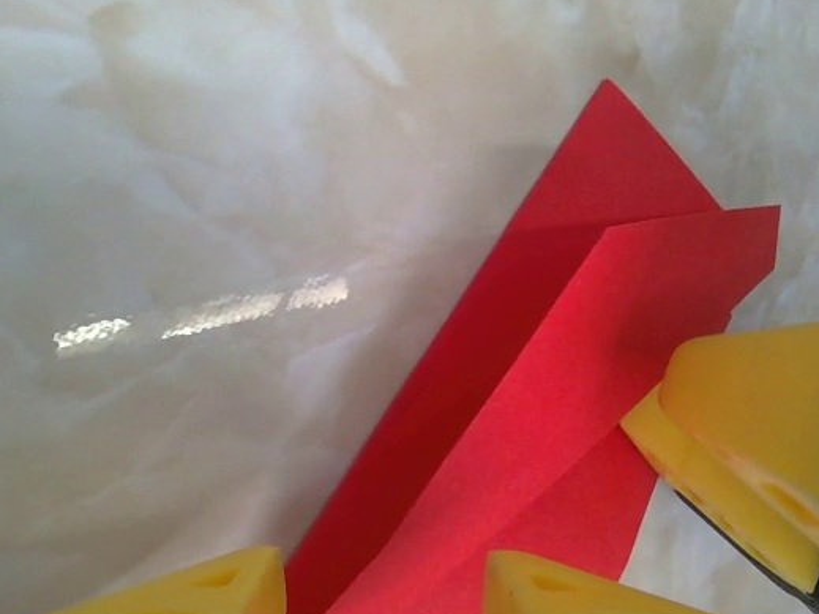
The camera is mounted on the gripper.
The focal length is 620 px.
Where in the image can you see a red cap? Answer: not in frame
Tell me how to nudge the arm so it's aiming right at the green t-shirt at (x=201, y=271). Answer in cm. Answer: not in this picture
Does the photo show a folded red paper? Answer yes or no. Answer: yes
